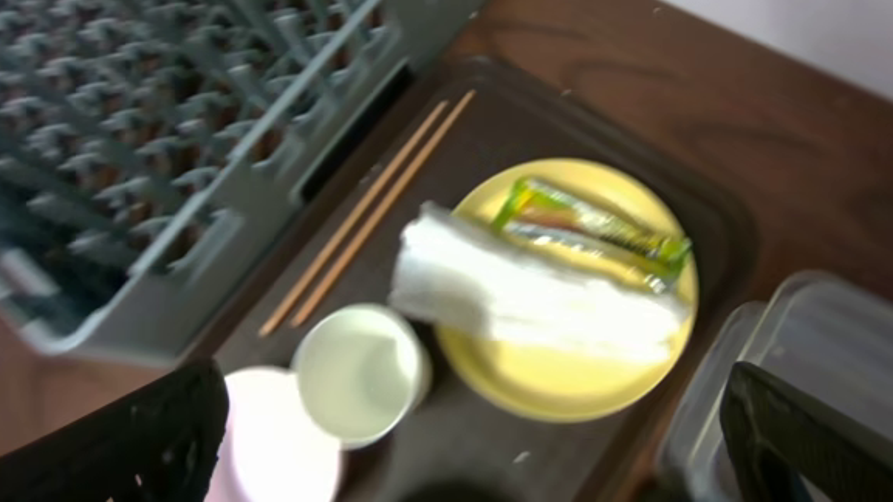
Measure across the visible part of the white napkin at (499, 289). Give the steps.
Physical span ≈ 19.7 cm
Opposite edges: (402, 252), (670, 354)
Apparent span = sqrt((670 - 402)^2 + (354 - 252)^2) = 287 px
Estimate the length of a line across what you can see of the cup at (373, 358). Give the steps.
Physical span ≈ 7.8 cm
Opposite edges: (312, 416), (409, 325)
Apparent span = sqrt((409 - 312)^2 + (416 - 325)^2) = 133 px
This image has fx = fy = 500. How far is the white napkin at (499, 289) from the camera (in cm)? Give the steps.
Depth = focal length * physical span / apparent span = 500 * 19.7 / 287 = 34.3 cm
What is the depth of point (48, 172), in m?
0.444
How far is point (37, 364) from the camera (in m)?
0.411
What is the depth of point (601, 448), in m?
0.334
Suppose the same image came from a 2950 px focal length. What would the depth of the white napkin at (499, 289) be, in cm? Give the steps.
Depth = focal length * physical span / apparent span = 2950 * 19.7 / 287 = 202.5 cm
